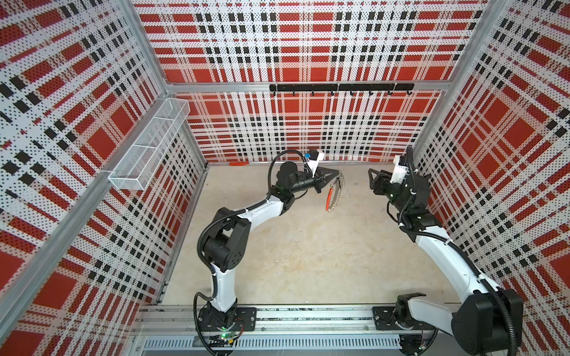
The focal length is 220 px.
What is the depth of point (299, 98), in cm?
99.0
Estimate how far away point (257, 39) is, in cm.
80.0
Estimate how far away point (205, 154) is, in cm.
124.6
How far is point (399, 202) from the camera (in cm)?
64.8
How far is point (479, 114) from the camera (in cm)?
80.1
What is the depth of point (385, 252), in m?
0.903
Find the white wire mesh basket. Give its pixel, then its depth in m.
(136, 169), 0.703 m
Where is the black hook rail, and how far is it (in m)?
(351, 87), 0.904 m
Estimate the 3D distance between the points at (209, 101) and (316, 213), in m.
0.711
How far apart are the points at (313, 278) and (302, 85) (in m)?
0.781
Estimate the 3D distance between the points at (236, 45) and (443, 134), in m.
0.964
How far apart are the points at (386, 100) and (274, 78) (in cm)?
51.6
